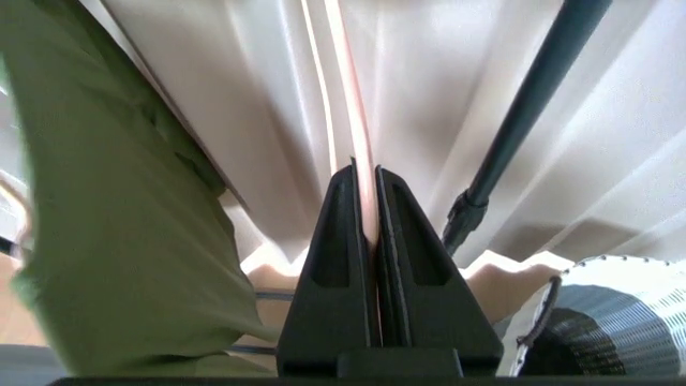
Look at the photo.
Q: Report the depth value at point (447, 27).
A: 41.3 cm
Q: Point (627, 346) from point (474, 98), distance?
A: 77.8 cm
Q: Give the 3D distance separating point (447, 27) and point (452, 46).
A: 3.0 cm
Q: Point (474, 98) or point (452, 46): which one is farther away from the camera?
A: point (474, 98)
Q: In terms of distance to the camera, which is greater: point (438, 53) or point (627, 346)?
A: point (627, 346)
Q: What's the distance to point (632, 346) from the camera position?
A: 82.5 cm
